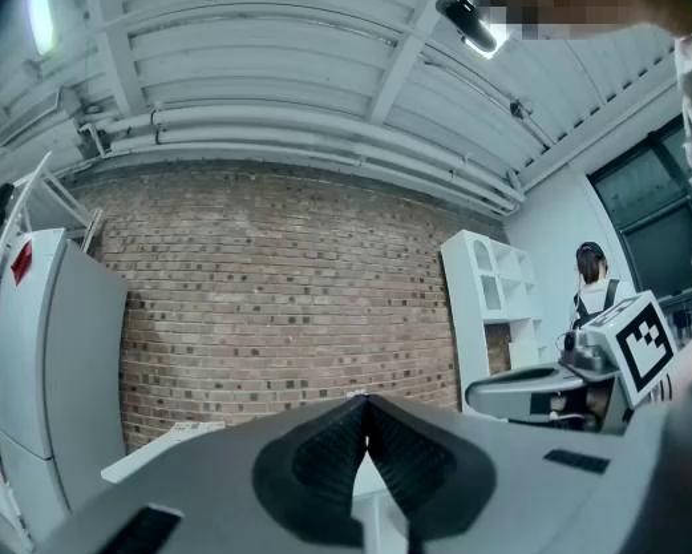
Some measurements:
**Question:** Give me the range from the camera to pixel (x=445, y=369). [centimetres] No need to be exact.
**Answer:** About 121 centimetres

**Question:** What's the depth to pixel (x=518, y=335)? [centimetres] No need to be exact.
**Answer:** About 130 centimetres

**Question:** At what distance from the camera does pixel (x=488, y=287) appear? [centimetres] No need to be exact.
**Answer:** About 117 centimetres

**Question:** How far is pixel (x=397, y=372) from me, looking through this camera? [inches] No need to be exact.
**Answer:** About 44 inches

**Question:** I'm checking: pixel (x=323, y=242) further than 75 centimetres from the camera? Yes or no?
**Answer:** Yes

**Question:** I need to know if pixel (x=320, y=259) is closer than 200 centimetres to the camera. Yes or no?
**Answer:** Yes

